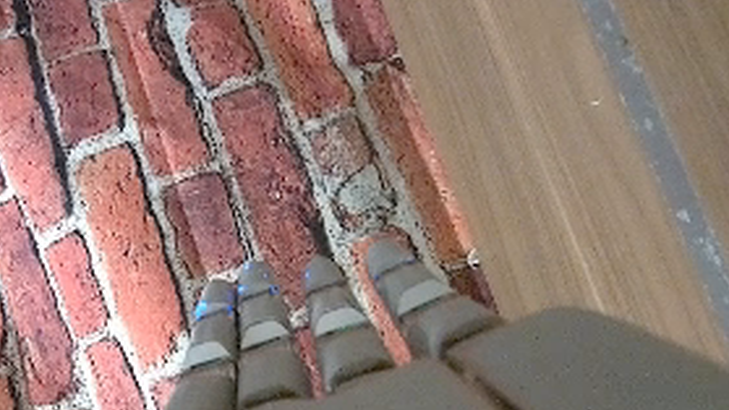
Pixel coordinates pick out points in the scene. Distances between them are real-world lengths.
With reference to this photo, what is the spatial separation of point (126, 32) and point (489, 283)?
0.387 metres

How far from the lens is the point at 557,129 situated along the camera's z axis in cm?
36.8

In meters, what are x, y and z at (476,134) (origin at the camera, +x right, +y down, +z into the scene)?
(0.072, -0.045, 0.472)

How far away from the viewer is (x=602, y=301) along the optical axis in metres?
0.382

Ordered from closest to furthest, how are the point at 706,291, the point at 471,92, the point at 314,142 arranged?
1. the point at 706,291
2. the point at 471,92
3. the point at 314,142

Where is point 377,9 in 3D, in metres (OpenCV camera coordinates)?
(0.004, -0.169, 0.602)

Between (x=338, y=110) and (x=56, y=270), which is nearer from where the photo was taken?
(x=56, y=270)

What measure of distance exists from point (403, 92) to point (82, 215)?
0.314 meters

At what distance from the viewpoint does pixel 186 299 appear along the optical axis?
465mm

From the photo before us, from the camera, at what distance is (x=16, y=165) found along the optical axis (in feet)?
1.567

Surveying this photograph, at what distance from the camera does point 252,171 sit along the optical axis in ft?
1.686

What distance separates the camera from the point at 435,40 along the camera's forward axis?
0.493 metres

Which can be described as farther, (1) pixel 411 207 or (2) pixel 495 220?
(1) pixel 411 207

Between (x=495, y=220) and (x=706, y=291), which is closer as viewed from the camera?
(x=706, y=291)

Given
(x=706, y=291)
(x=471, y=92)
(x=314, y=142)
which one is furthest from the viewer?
(x=314, y=142)

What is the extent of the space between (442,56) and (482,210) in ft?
0.372

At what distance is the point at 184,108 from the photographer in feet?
1.697

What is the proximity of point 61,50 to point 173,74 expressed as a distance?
0.378 feet

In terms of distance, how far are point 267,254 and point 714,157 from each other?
306 millimetres

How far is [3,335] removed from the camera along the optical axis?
48.5cm

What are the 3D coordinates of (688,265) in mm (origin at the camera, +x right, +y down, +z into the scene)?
(129, 26, 304)

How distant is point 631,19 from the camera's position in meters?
0.288

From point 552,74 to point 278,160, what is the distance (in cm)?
23.8
